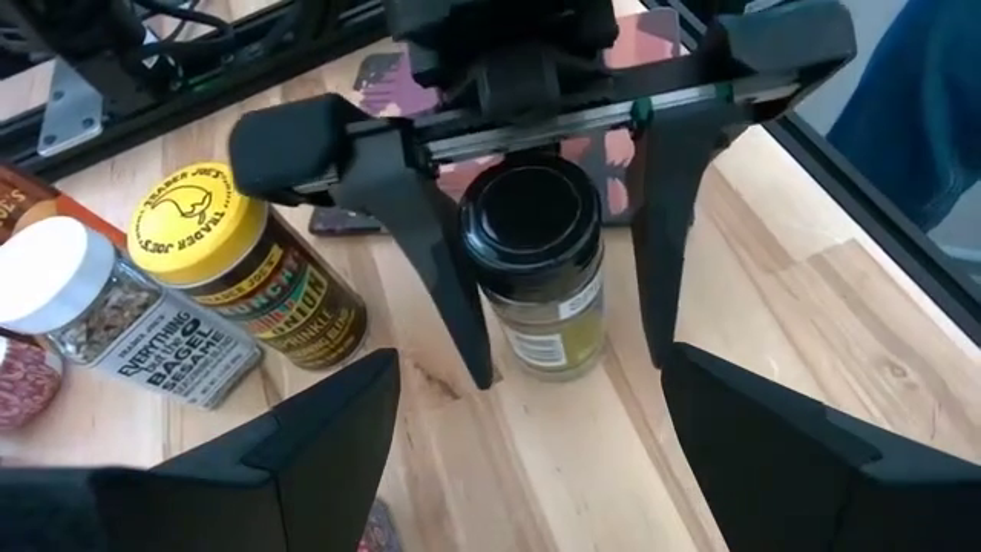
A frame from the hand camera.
Prompt: Someone facing the camera is told to glance toward the yellow-lidded jar seen at <216, 246>. With 12 o'clock straight ahead, should they glance nearer 9 o'clock or 3 o'clock?
Response: 3 o'clock.

Prompt: Seen through the front of a slide of this image, which side holds the white-capped seasoning jar seen at <80, 298>, left or right?
Response: Left.

Prompt: Someone sharing the camera's viewpoint is told to glance toward the yellow-lidded jar seen at <216, 246>. With 12 o'clock straight ahead, should they glance nearer 9 o'clock or 3 o'clock?
Response: 9 o'clock.

